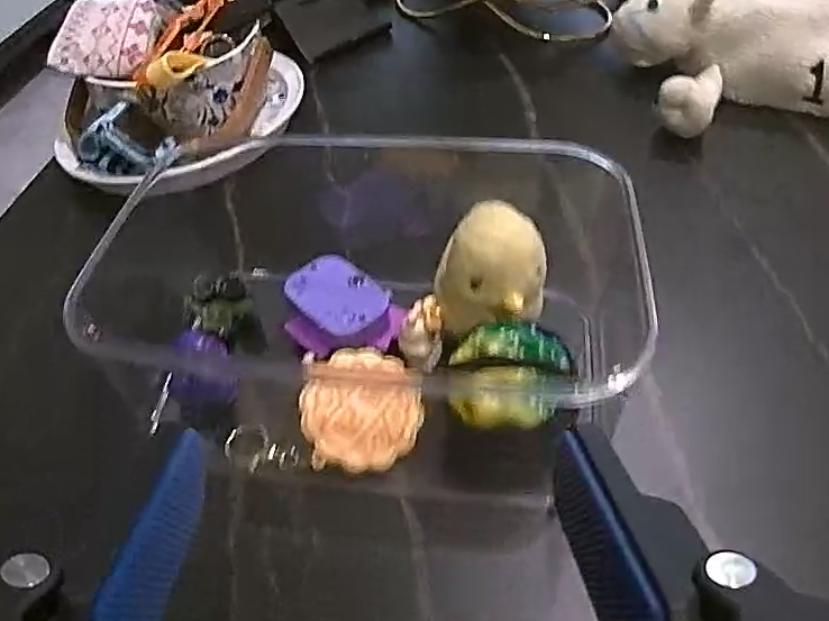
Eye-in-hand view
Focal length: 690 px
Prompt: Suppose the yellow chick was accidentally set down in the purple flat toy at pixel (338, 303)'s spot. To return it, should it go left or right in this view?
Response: right

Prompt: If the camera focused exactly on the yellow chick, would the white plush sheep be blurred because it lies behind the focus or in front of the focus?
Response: behind the focus

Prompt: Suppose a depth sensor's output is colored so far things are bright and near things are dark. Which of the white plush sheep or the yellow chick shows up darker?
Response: the yellow chick

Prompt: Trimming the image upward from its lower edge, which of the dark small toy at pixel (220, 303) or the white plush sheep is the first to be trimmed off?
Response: the dark small toy

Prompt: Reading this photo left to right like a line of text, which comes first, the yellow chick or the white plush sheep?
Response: the yellow chick

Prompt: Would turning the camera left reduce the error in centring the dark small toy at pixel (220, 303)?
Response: yes

